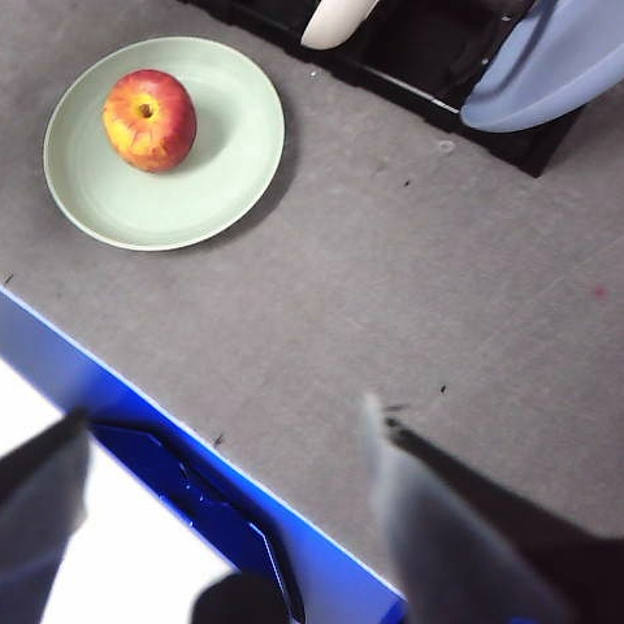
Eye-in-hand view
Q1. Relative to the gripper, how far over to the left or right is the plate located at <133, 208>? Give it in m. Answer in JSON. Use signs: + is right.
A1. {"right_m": -0.080}

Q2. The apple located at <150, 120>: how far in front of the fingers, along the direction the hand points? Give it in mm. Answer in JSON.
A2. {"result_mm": 345}

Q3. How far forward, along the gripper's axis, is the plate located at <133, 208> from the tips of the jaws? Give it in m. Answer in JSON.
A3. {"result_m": 0.367}

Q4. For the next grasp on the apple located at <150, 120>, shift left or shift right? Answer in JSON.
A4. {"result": "left"}

